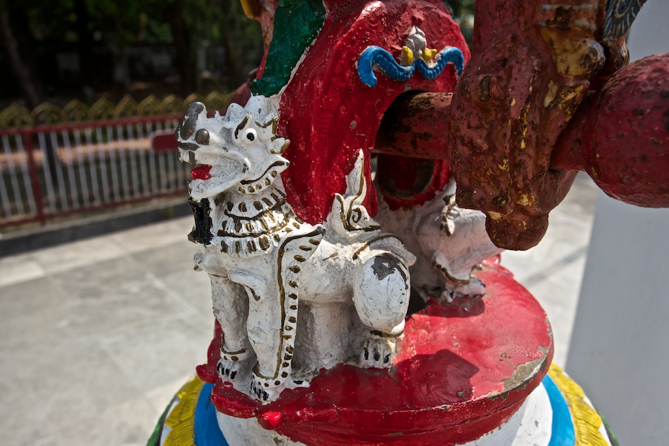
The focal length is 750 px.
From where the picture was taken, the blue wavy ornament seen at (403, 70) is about 79.0 cm away.
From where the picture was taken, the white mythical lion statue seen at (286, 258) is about 72.7 cm away.
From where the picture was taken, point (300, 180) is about 75.3 cm away.
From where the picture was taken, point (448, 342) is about 85.8 cm away.
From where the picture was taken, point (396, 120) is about 81.6 cm away.
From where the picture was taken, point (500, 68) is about 65.4 cm away.
